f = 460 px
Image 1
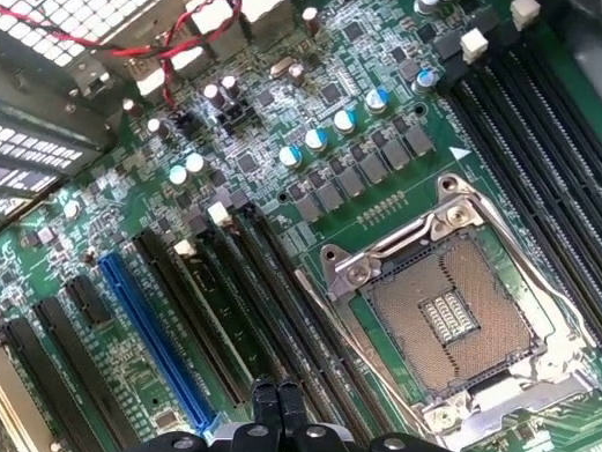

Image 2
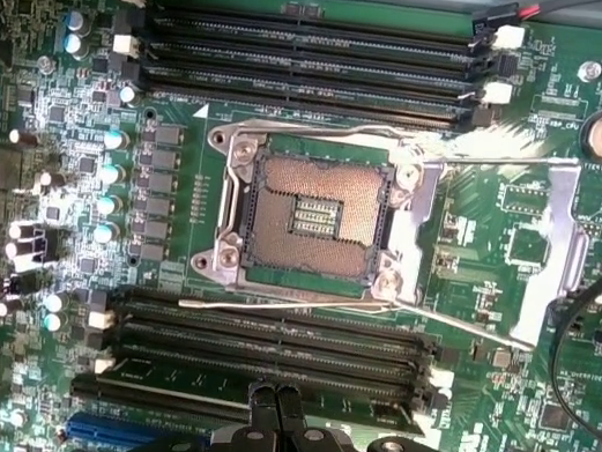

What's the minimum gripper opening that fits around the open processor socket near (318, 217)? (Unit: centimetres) ~8.4 cm
